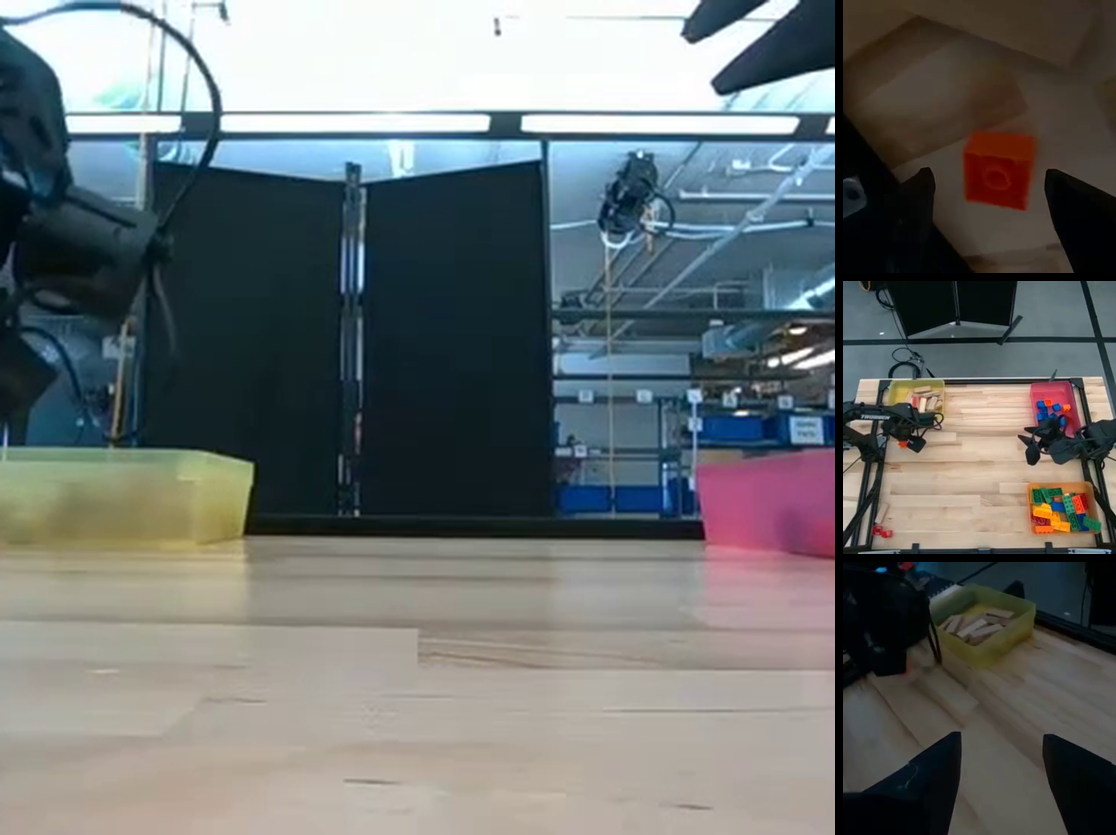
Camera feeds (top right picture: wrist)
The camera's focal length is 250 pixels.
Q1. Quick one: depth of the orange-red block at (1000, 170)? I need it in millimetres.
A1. Its depth is about 111 millimetres.

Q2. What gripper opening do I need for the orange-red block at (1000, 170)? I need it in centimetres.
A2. 3.2 centimetres or so.

